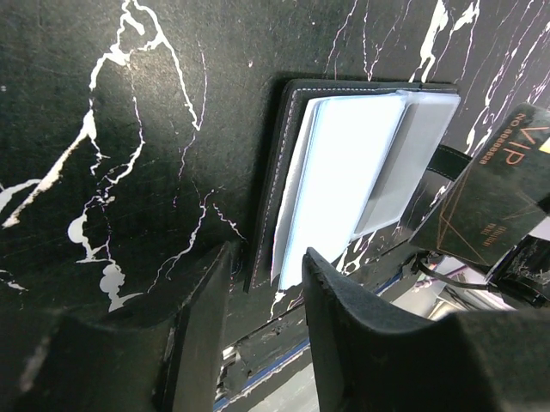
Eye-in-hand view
Please tell me the depth of point (186,225) as seen from the camera. A rough figure will do. Spell it out.
Five inches.
Is point (264,164) nearer the camera than the dark credit card, or is it the reverse?
Point (264,164).
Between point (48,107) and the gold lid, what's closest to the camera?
Gold lid not visible.
